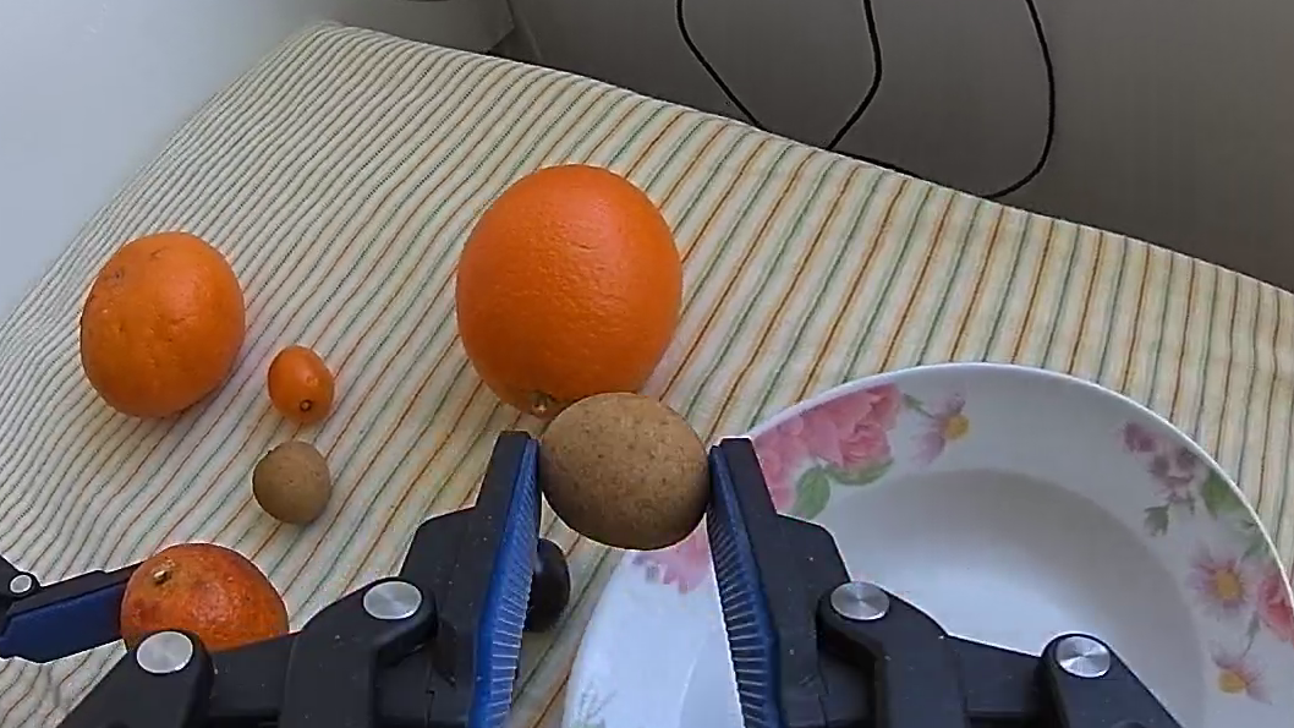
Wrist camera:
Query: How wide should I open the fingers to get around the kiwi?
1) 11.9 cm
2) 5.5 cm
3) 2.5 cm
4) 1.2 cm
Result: 3)
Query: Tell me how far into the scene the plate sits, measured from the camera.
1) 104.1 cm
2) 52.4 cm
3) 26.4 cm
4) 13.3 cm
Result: 4)
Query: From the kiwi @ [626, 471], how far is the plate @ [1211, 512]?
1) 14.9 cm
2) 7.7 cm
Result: 1)
